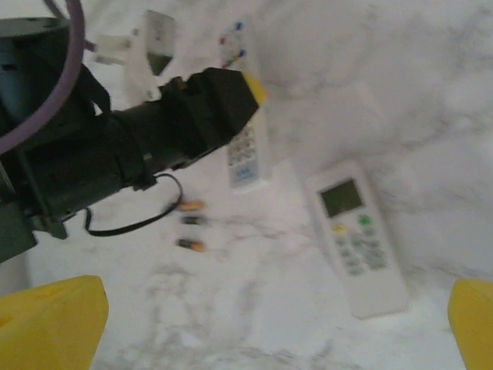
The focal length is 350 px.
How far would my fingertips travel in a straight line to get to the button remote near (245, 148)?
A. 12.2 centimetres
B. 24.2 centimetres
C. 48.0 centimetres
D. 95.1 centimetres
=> B. 24.2 centimetres
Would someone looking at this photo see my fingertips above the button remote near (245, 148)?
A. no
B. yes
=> A. no
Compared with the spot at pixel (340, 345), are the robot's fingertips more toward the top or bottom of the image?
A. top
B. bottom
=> A. top
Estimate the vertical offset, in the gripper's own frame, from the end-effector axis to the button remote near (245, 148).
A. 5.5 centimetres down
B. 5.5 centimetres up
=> A. 5.5 centimetres down
